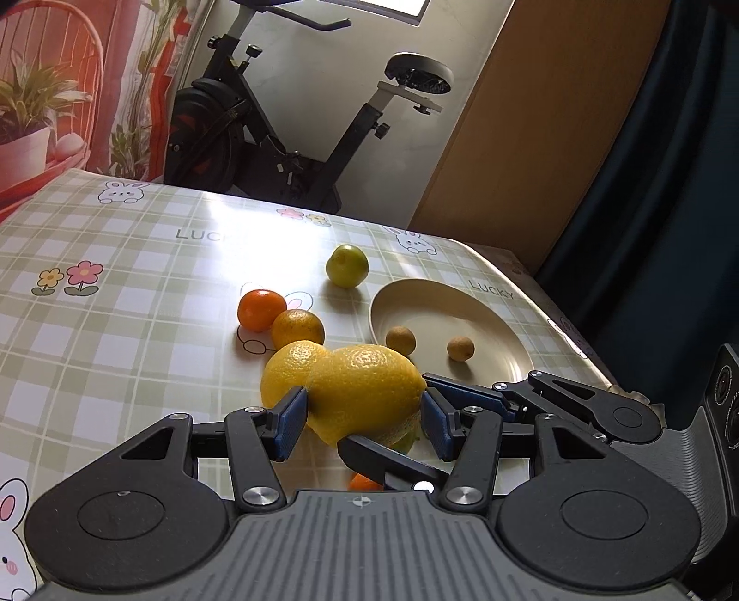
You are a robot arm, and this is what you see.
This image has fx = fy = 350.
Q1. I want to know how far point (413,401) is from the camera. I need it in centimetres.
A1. 14.1 centimetres

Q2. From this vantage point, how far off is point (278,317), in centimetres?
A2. 26.6 centimetres

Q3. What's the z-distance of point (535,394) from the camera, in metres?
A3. 0.180 metres

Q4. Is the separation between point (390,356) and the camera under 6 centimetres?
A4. no

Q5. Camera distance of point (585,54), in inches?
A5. 17.0 inches

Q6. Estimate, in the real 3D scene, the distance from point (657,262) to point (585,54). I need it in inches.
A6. 16.9 inches

